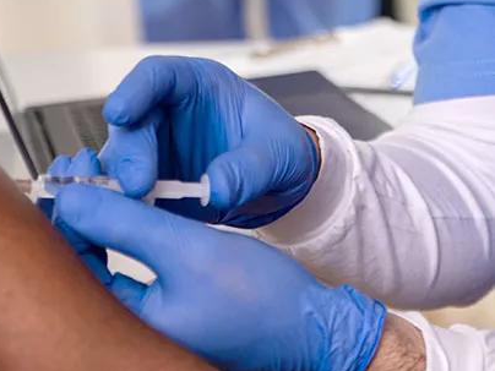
* **the blue nitrile glove cuff located at (346,342) depth estimate:** 967 millimetres
* **measured depth of the laptop:** 1299 millimetres
* **Euclidean the blue nitrile glove cuff located at (346,342)–the white table located at (244,58):** 556 millimetres
* **distant one of the syringe, the white table:** the white table
